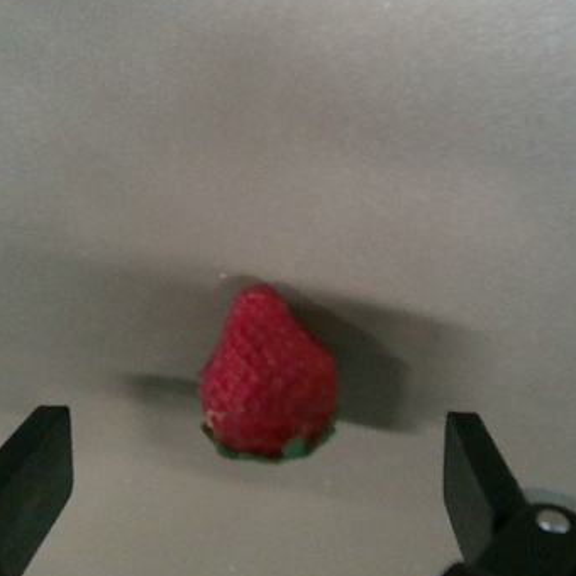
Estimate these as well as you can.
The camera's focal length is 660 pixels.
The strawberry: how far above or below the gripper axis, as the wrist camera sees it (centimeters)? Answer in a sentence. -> Relative to where the jaws point in the wrist view, the strawberry is 2.5 centimetres up.
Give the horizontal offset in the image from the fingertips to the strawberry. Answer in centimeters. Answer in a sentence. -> To line the gripper up with the strawberry, it needs to move 0.4 centimetres right.
